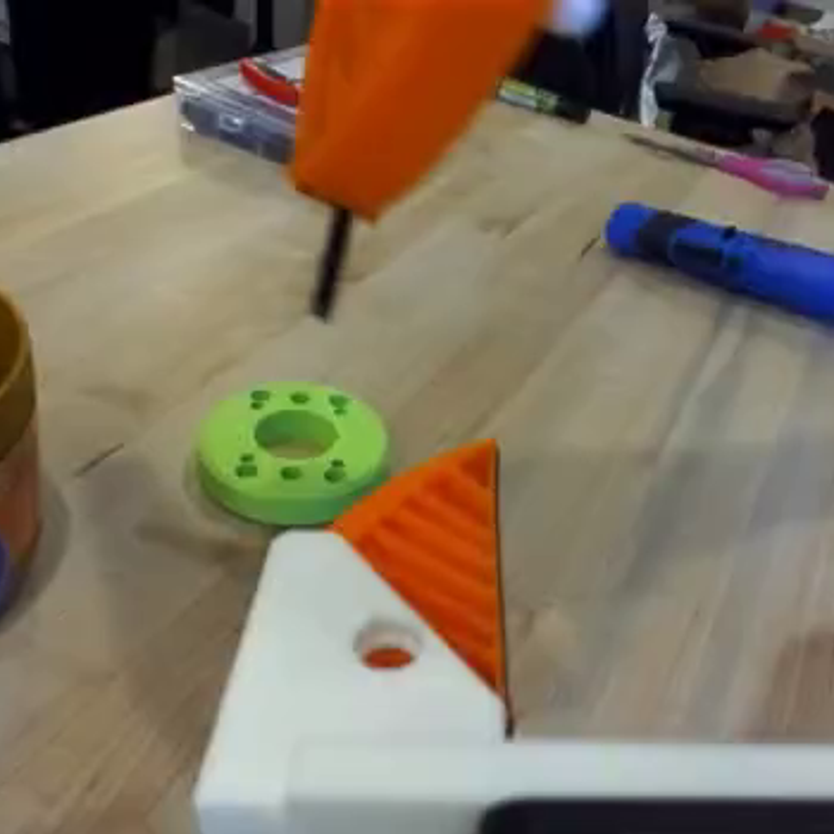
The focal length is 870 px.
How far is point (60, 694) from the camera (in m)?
0.30
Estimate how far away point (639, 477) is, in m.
0.45
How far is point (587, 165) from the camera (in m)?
0.82
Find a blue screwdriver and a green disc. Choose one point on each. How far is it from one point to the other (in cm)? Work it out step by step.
Blue screwdriver: at (768, 270), depth ≈ 62.5 cm
Green disc: at (291, 437), depth ≈ 42.5 cm
Offset in the image plane ≈ 31.9 cm
Depth offset = 62.5 − 42.5 = 20.0 cm
Straight-line distance = √(offset in the image plane² + depth offset²) = √(31.9² + 20.0²) = 37.7 cm
